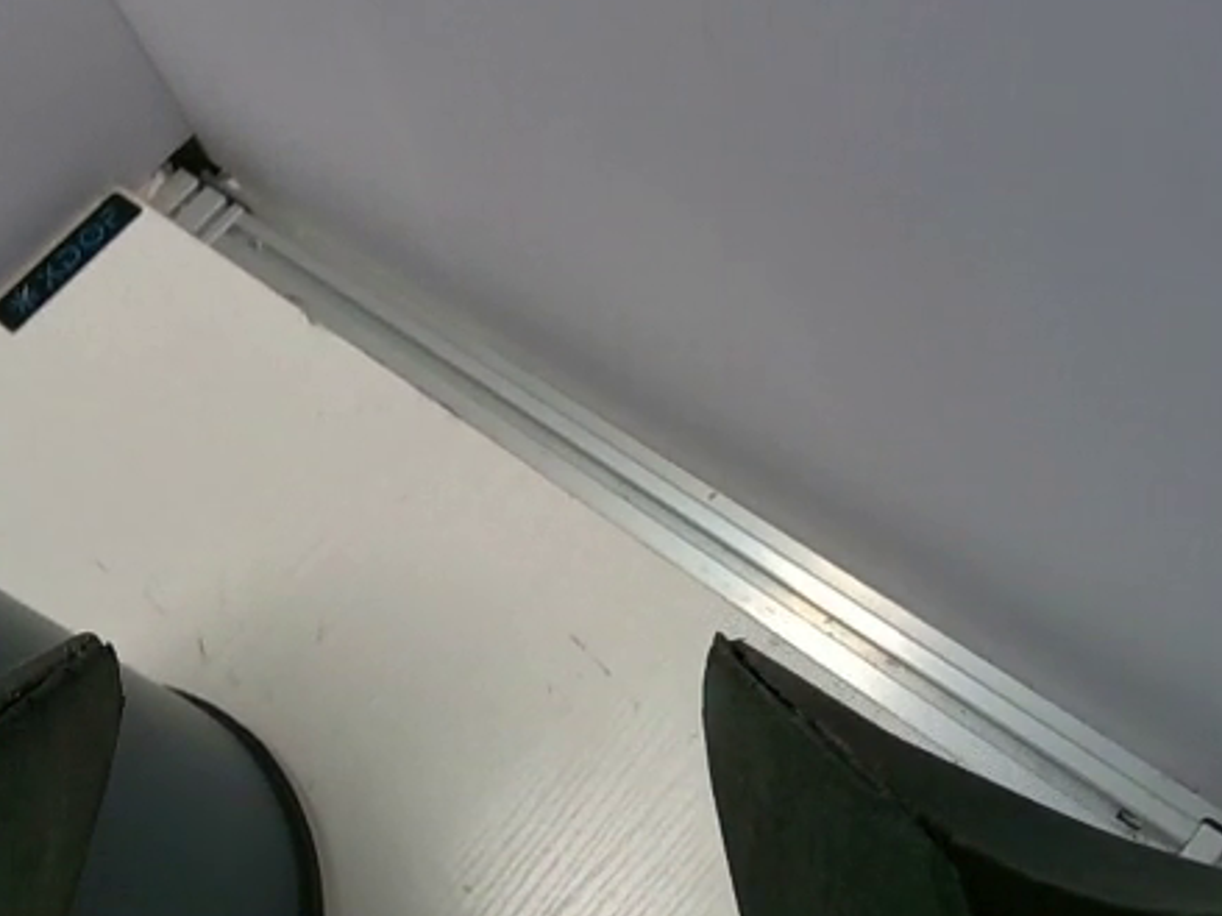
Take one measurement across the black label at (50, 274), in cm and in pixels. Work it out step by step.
Actual span ≈ 10.8 cm
Edge pixels: (1, 321), (129, 200)
Span in pixels = √((129 - 1)² + (321 - 200)²) = 176 px
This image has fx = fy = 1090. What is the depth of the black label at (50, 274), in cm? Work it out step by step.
Distance = focal length × actual span / span in pixels = 1090 × 10.8 / 176 = 66.9 cm
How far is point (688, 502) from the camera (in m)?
0.50
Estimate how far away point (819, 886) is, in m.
0.10
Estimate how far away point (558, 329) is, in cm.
52.1
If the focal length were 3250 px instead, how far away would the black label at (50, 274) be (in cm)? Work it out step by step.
Distance = focal length × actual span / span in pixels = 3250 × 10.8 / 176 = 199.4 cm
